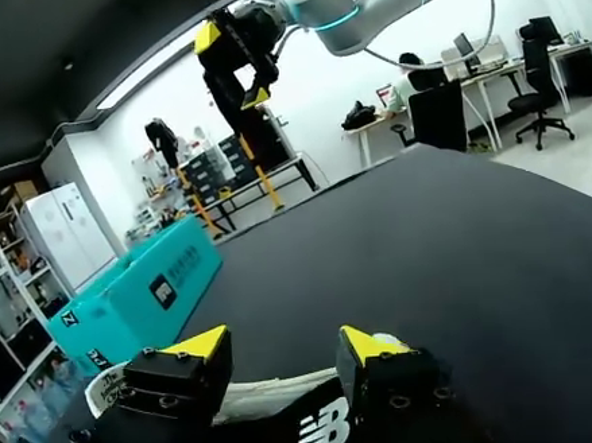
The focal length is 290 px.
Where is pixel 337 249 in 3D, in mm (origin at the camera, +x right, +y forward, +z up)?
(73, 493, -49)

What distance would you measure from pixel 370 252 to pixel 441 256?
0.126 m

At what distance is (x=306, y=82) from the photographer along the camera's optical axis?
281.7cm

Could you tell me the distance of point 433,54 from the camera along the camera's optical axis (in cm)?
255.4

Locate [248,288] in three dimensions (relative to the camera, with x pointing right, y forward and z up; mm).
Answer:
(-89, 526, -128)

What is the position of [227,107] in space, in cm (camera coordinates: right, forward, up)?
(-54.4, 210.1, 91.7)

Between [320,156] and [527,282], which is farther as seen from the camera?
[320,156]

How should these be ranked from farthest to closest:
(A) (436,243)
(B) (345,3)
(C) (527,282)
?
1. (B) (345,3)
2. (A) (436,243)
3. (C) (527,282)

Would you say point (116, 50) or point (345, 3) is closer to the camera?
point (345, 3)

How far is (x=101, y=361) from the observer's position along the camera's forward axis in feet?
1.364

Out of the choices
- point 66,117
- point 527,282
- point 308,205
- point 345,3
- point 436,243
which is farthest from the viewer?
point 66,117

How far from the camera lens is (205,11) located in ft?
7.552

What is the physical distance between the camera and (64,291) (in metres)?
2.126

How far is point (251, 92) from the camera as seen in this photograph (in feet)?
1.102

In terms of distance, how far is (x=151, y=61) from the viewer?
248.8 cm

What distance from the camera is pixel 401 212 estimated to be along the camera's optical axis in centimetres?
49.8

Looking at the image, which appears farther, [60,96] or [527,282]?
[60,96]

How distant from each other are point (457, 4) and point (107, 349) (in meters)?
4.137

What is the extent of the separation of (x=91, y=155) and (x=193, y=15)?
2152 mm

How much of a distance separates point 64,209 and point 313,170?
2.865 meters

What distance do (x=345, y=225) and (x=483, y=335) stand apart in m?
0.396

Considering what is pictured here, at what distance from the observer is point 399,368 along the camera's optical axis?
7.2 centimetres

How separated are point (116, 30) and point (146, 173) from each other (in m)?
1.922
